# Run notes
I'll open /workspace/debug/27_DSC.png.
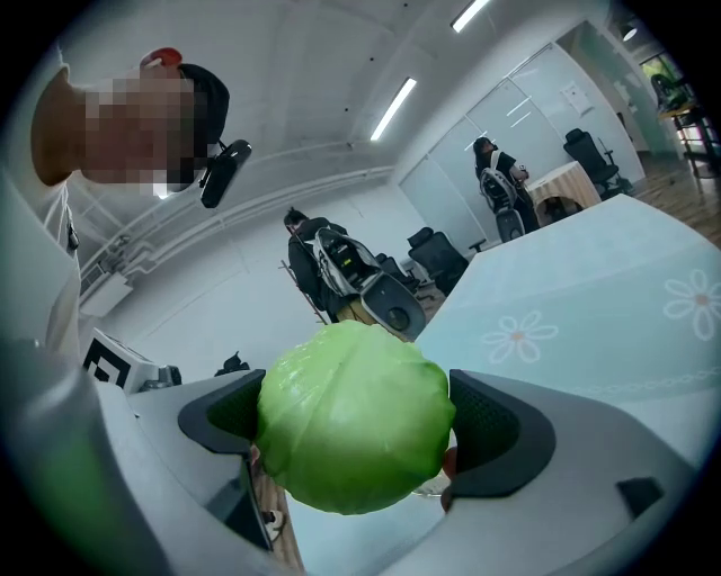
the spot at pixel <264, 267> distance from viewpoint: 8 feet
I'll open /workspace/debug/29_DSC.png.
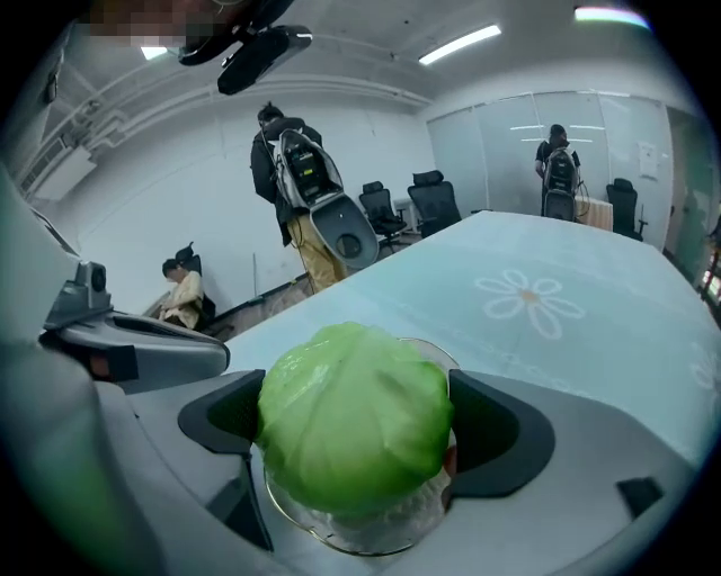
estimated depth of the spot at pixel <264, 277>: 7 feet
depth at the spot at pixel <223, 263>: 6 feet
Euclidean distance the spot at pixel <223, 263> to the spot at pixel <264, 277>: 2 feet
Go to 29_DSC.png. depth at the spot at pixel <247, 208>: 6 feet
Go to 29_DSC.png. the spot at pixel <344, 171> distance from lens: 7 feet
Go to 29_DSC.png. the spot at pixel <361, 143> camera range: 7 feet
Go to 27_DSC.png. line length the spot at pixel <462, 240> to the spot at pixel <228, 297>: 14 feet
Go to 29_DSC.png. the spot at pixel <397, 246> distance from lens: 9 feet
